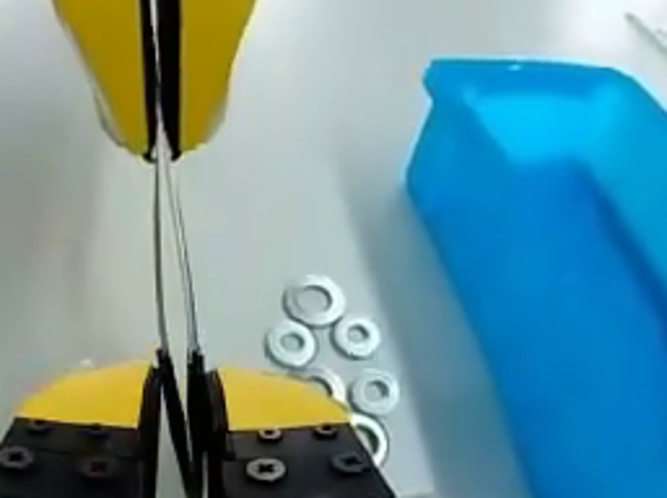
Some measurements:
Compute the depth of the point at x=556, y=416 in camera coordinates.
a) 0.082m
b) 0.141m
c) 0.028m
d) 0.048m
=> b
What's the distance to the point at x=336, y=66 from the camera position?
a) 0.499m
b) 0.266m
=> b
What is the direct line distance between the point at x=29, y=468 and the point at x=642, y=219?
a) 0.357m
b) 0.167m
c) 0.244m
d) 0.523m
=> c
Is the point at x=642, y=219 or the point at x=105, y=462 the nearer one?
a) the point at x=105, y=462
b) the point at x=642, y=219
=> a
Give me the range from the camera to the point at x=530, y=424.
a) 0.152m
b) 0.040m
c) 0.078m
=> a
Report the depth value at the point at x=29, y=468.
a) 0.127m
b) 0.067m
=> b
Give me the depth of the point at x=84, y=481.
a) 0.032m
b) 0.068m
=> b
